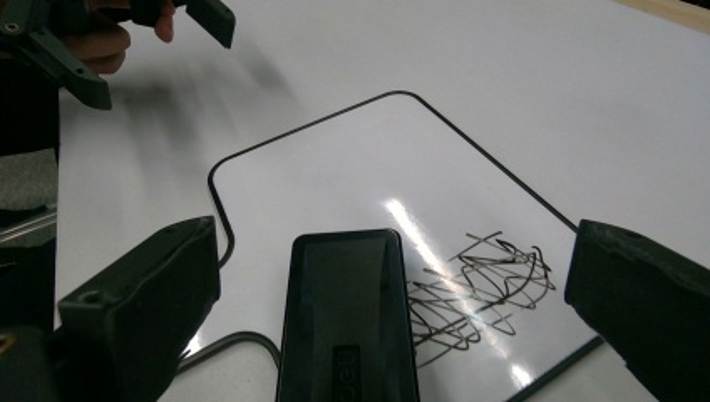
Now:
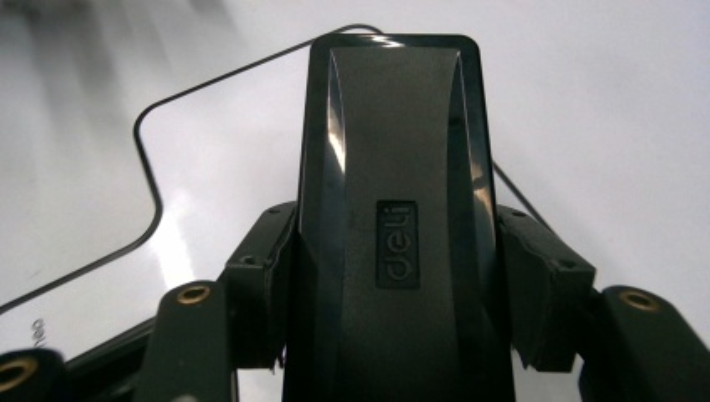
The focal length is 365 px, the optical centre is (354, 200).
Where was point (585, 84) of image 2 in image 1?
[606, 125]
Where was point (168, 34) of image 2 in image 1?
[237, 105]
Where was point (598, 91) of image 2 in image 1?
[620, 130]
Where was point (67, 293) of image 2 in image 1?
hidden
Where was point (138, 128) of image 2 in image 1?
[212, 177]
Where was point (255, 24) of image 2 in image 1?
[309, 94]
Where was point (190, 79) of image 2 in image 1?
[256, 137]
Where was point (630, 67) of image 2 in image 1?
[645, 110]
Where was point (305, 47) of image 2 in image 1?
[354, 109]
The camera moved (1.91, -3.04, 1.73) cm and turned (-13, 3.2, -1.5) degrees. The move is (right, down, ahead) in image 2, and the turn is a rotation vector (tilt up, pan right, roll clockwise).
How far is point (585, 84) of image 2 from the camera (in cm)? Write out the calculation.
In image 1: (606, 125)
Lens distortion: small
Without the rotation = (606, 125) rotated by (13, -3.2, 1.5) degrees = (597, 44)
Parallax in y = 44 - 84 = -40 px
Pixels from centre = 44 - 200 = -156 px
Depth = (focal length * move down - pixels from centre * move ahead) / parallax = (365 * (-3.04) - (-156) * 1.73) / (-40) = (-1109.6 - (-269.88)) / (-40) = -839.72 / (-40) = 21.0 cm
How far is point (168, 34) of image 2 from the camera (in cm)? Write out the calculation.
In image 1: (237, 105)
Lens distortion: small
Without the rotation = (237, 105) rotated by (13, -3.2, 1.5) degrees = (206, 2)
Parallax in x = 206 - 168 = 38 px
Pixels from centre = 206 - 354 = -148 px
Depth = (focal length * move right - pixels from centre * move ahead) / parallax = (365 * 1.91 - (-148) * 1.73) / 38 = (697.15 - (-256.04)) / 38 = 953.19 / 38 = 25.1 cm
